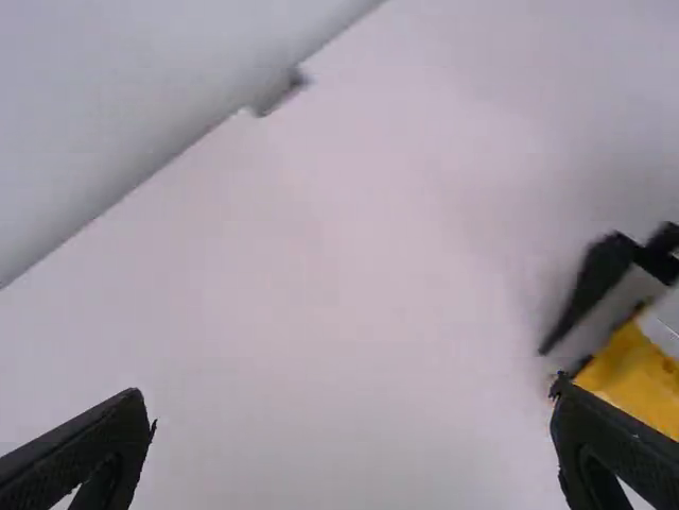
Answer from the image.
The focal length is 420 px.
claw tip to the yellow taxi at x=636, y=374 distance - 196 millimeters.
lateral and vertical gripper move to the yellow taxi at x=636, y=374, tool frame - Right 151 millimeters and down 77 millimeters.
